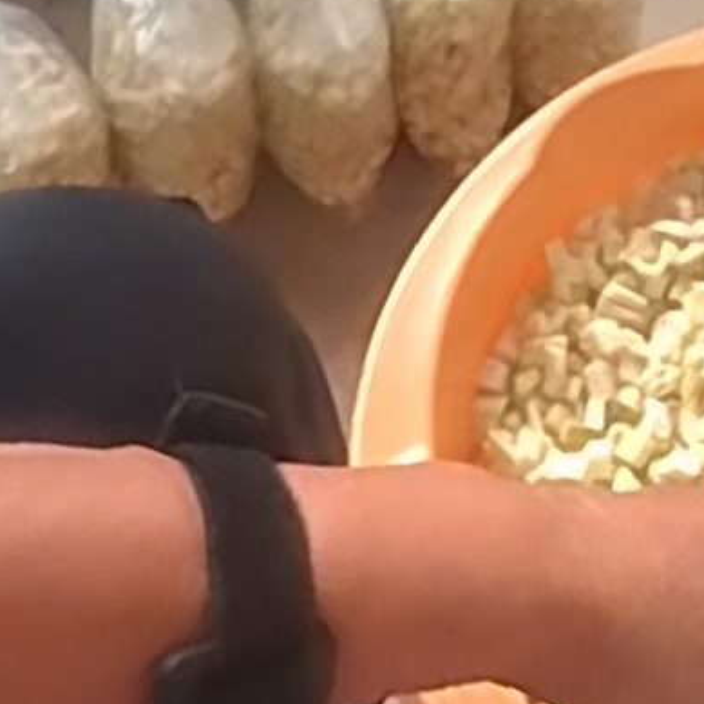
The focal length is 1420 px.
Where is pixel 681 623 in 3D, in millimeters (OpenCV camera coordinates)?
(70, 57, 308)

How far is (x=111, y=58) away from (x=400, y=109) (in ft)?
0.610

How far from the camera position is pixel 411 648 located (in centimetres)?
28.5

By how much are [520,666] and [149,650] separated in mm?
78

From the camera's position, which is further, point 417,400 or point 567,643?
point 417,400

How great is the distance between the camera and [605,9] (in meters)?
0.850

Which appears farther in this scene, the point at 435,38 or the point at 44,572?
the point at 435,38

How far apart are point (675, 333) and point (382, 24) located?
0.894ft

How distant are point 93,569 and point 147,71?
59.1 centimetres

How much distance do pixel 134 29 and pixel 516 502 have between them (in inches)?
22.86

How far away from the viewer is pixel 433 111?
0.900 meters

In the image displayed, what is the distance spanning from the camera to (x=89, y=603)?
0.874 feet

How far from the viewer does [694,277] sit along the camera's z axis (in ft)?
2.286

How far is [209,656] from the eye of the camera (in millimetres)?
268

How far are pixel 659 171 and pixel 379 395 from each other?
227 mm

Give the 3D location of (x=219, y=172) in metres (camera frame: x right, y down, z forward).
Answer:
(-0.082, -0.112, 0.882)

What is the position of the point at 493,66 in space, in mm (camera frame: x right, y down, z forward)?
(89, -181, 884)

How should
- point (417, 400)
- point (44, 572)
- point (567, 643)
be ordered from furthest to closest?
point (417, 400), point (567, 643), point (44, 572)

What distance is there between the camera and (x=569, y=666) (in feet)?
0.991

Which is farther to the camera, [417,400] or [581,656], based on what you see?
[417,400]

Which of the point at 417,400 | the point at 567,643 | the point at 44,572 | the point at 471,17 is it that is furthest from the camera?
the point at 471,17

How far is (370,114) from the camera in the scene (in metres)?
0.866

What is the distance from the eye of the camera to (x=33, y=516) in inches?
10.55
